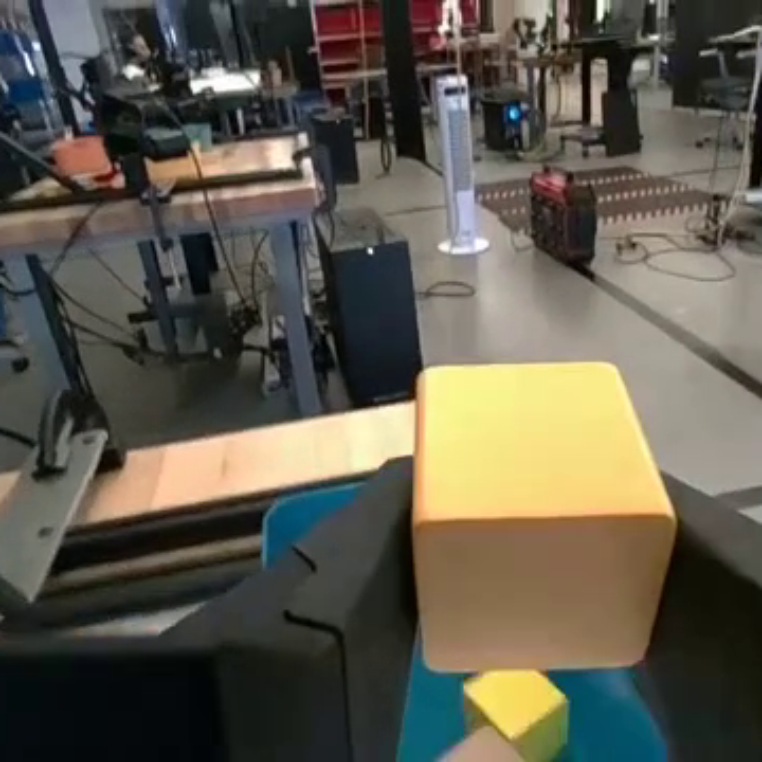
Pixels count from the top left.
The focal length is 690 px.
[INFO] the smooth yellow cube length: 4.4 cm
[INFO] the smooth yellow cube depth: 8.1 cm
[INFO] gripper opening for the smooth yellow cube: 3.1 cm
